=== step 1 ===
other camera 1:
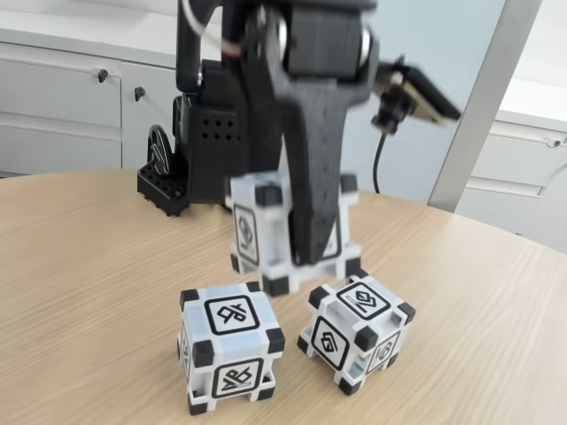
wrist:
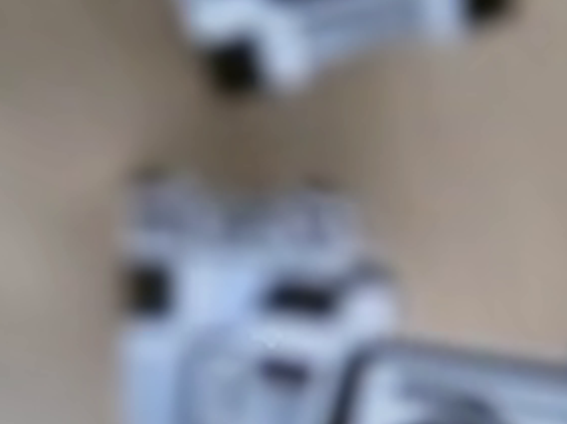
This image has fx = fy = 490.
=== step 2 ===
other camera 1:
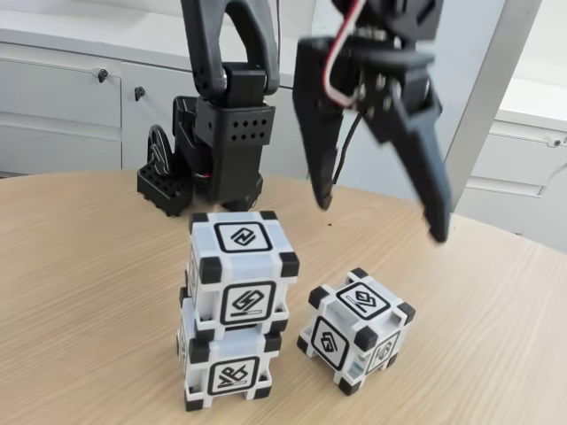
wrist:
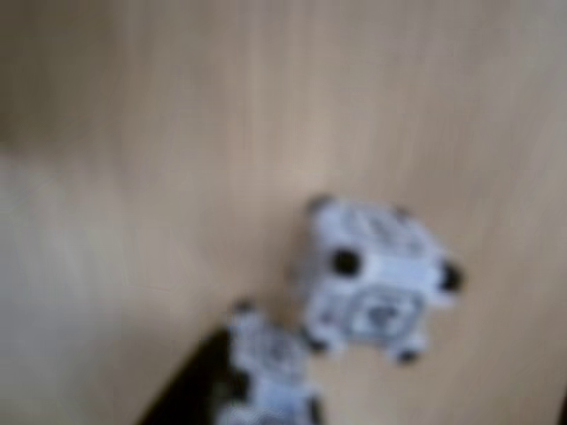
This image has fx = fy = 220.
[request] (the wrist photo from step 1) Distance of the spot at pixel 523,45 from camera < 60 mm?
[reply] No
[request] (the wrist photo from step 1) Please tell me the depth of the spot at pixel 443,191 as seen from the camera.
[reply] 152 mm
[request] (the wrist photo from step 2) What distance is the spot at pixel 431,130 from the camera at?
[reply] 121 mm
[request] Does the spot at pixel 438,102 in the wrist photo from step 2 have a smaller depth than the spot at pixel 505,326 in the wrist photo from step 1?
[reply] Yes
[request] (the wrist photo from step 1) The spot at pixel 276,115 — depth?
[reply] 158 mm
